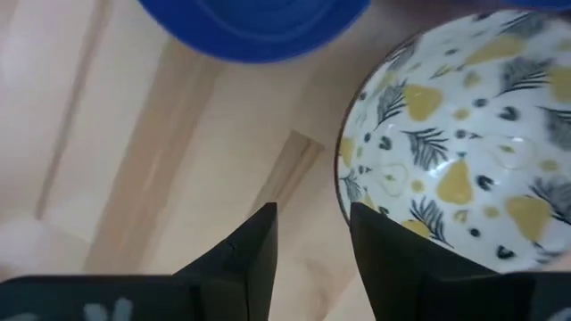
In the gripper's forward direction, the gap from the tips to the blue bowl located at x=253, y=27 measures 8 cm.
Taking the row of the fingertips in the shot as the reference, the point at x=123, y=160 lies above it.
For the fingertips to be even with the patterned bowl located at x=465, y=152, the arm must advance 6 cm.
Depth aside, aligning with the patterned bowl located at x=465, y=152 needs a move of 9 cm to the right and 0 cm up.
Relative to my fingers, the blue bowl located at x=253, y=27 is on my left.
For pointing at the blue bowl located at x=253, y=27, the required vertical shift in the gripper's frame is up.
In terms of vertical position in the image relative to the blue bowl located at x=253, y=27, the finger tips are further down.
